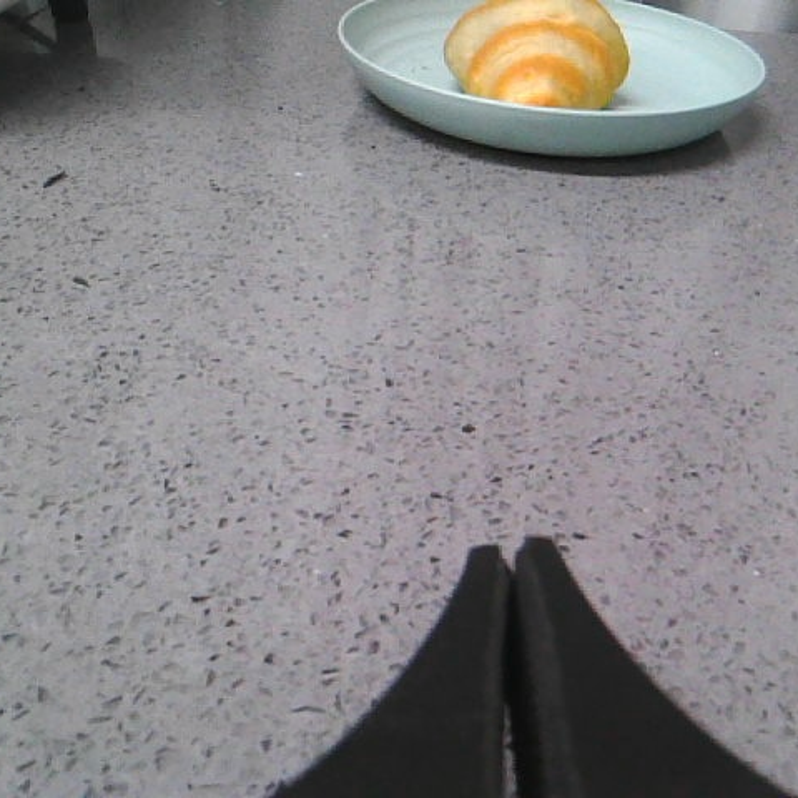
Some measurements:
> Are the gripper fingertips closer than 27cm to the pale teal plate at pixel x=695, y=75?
no
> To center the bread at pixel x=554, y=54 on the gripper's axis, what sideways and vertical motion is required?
19mm to the right, 79mm up
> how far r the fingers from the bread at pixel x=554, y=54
approx. 286mm
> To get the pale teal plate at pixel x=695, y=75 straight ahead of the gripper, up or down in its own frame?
up
